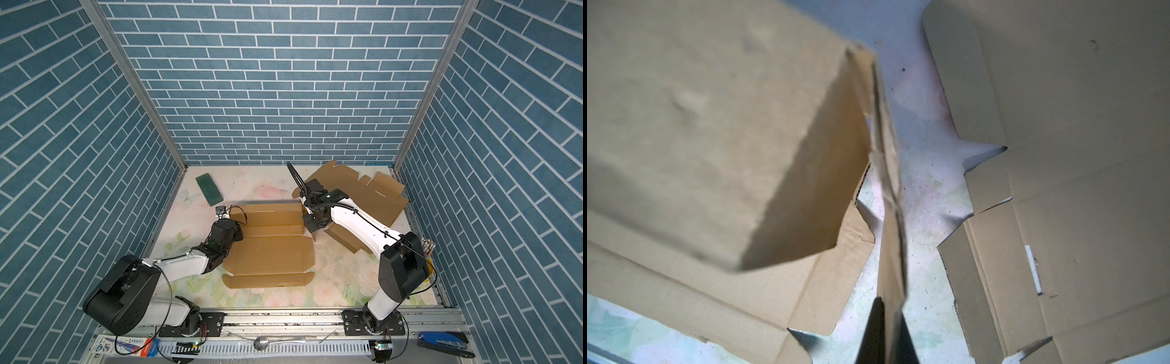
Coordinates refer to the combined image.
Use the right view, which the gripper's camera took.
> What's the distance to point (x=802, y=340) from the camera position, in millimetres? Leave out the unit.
228
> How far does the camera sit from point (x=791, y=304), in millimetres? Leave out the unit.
219
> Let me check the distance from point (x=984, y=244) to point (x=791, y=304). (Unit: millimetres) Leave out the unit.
214
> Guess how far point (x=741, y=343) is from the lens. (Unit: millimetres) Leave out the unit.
223
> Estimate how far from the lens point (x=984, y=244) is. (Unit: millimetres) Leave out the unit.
217
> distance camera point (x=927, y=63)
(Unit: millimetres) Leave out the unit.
198
